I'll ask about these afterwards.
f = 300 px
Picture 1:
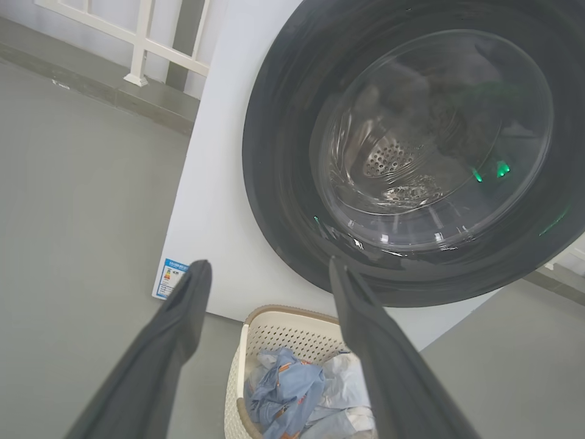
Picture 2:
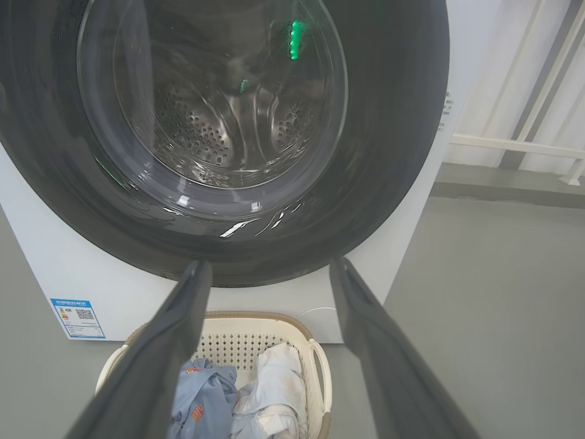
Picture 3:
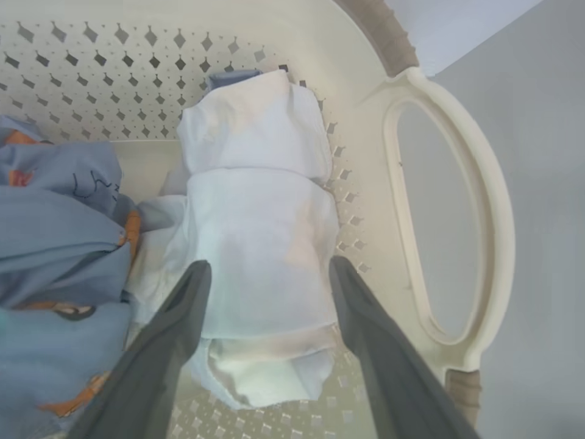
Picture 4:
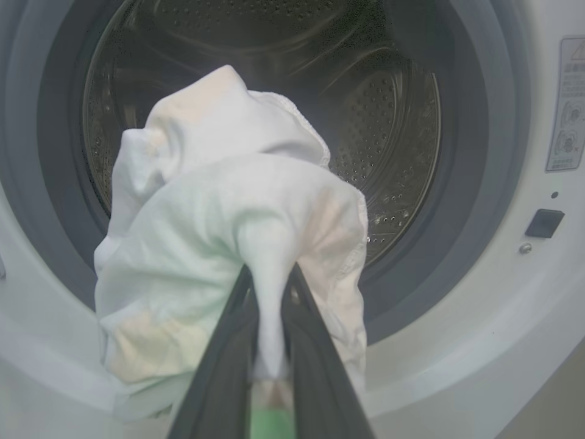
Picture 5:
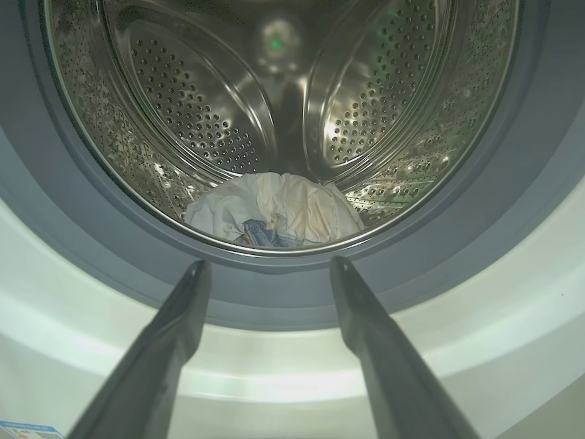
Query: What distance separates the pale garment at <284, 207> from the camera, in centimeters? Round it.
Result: Approximately 39 cm.
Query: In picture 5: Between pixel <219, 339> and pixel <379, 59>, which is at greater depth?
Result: It's pixel <379, 59>.
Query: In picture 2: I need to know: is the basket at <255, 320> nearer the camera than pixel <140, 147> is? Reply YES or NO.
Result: NO
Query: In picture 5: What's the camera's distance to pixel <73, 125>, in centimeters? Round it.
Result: Its depth is about 18 cm.
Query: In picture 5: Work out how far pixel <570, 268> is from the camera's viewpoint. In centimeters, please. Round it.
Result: Pixel <570, 268> sits about 20 cm away.
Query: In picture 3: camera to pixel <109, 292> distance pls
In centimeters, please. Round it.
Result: Roughly 16 cm.
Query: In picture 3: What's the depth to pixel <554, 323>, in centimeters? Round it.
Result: Close to 37 cm.
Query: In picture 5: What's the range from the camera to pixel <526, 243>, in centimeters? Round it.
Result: About 19 cm from the camera.
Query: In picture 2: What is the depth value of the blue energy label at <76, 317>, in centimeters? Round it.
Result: It's about 49 cm away.
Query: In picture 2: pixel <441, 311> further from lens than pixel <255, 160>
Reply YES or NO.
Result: YES
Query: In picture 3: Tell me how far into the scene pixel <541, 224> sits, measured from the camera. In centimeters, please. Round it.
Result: It's about 39 cm away.
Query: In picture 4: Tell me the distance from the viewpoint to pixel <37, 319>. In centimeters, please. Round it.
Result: Roughly 21 cm from the viewpoint.
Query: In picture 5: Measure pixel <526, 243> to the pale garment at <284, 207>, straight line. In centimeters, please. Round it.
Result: Straight line: 26 cm.
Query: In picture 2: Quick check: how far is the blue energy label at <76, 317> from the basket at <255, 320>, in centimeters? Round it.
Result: I get 31 cm.
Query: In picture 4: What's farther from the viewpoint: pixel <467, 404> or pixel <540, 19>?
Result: Farther: pixel <467, 404>
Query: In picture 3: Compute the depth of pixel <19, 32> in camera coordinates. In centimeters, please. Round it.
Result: Looks like 12 cm.
